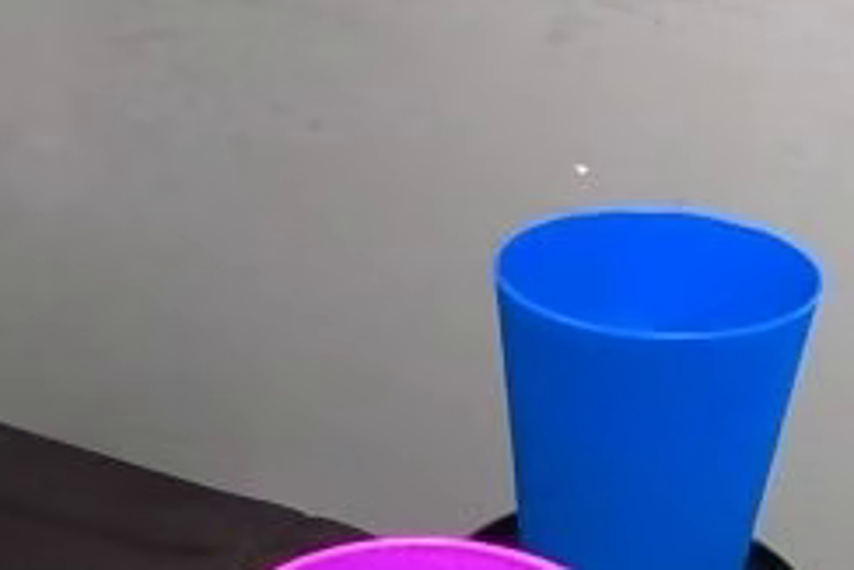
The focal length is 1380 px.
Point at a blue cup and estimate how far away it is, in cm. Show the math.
Location: (649, 414)
Endpoints: (504, 384), (773, 461)
Apparent size = sqrt((773 - 504)^2 + (461 - 384)^2) = 280 px
Real size ≈ 5.4 cm
Depth = focal length * real size / apparent size = 1380 * 5.4 / 280 = 26.6 cm
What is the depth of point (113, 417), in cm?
97.4
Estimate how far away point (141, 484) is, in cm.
52.5
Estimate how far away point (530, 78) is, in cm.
71.9
